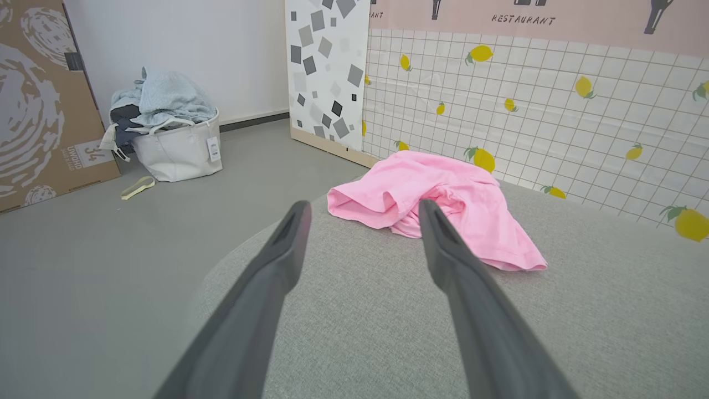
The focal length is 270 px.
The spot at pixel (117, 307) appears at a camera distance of 27.2 in.
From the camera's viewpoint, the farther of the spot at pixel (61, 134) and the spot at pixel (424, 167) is the spot at pixel (61, 134).
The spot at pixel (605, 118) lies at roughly 28.5 in from the camera.
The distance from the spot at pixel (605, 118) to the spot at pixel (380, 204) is 31.5 in.
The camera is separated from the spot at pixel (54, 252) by 33.6 in.
